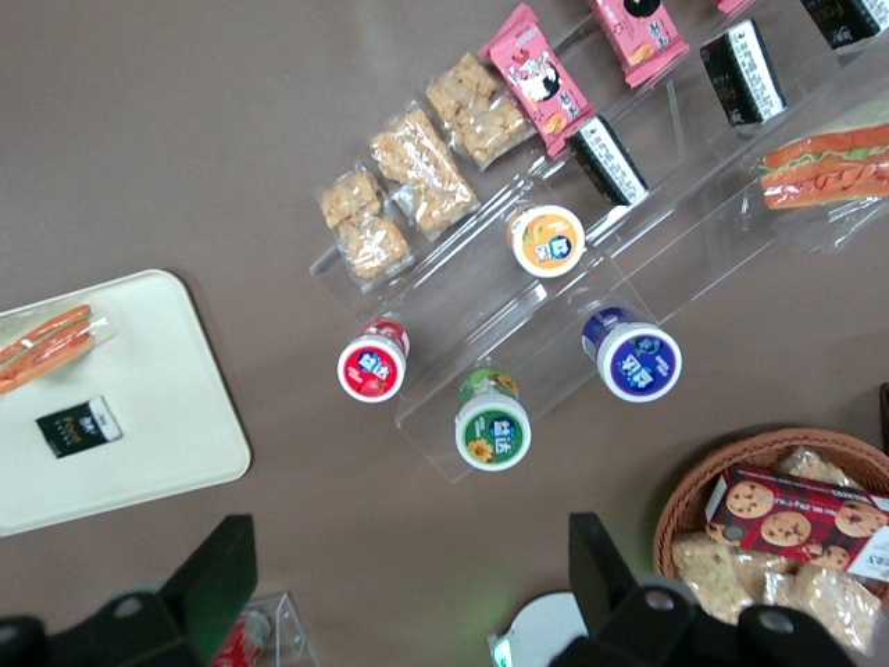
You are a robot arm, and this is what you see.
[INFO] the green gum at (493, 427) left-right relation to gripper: right
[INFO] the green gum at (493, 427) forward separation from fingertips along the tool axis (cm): 22.6
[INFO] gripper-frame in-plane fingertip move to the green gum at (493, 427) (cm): right 3.9 / down 4.2
